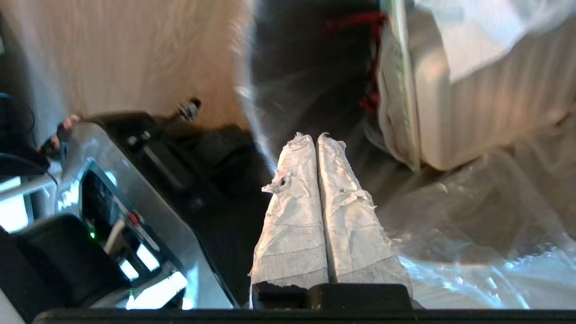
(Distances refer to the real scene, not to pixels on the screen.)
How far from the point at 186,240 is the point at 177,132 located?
0.20 meters

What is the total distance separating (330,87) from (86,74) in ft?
3.37

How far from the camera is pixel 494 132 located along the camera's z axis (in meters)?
0.19

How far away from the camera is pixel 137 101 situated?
0.84m

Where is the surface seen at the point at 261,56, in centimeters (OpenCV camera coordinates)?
(-1.6, -6.3, 17.3)

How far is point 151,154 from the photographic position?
452mm

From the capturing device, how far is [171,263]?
48.5cm

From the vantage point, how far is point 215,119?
67.3cm

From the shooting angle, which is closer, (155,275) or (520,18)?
(520,18)

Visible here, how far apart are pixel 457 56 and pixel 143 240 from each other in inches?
21.74

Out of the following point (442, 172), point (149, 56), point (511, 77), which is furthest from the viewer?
point (149, 56)

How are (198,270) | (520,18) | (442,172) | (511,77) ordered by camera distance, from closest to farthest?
(520,18), (511,77), (442,172), (198,270)

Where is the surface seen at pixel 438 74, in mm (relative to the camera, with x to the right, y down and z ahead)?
(90, -53, 172)

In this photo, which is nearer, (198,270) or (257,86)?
(257,86)

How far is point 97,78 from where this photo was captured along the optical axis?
0.92 m

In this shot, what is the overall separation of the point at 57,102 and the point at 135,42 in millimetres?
666

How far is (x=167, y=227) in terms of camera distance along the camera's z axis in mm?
440

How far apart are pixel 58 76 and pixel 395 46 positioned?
1317 mm

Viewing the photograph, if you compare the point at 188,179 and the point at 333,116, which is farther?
the point at 188,179

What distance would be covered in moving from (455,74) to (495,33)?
0.098ft

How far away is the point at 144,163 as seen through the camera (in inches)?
17.26

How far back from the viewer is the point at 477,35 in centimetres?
14.9

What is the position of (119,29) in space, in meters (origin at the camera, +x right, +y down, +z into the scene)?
(-0.446, -0.346, 0.754)
